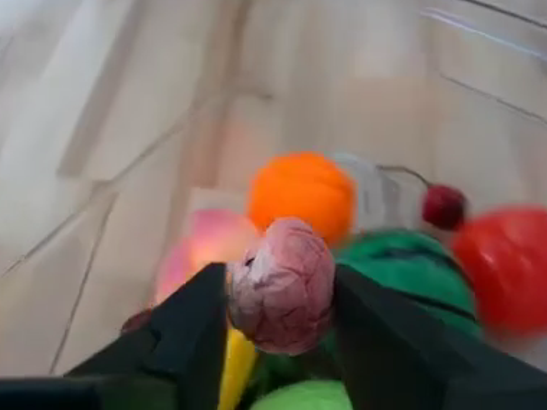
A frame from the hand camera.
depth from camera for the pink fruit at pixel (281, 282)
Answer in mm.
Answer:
About 92 millimetres.
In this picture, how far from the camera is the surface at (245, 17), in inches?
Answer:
About 13.9 inches.
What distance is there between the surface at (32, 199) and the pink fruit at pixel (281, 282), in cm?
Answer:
About 22.8 centimetres.
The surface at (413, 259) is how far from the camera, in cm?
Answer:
About 16.8 centimetres.
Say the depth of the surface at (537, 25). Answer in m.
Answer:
About 0.334 metres.
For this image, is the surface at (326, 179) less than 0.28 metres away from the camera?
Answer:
Yes.
